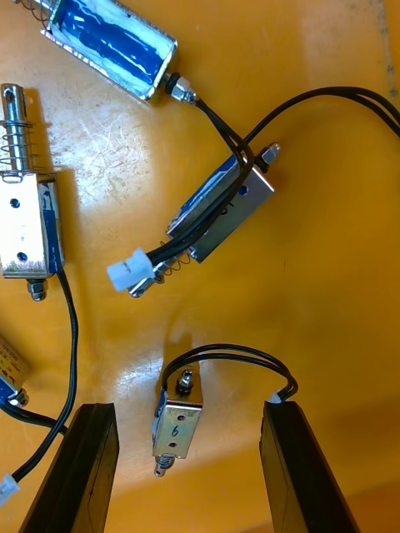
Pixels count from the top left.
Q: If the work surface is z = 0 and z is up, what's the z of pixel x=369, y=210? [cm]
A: 0.0 centimetres
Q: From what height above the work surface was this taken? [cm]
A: 10.5 centimetres
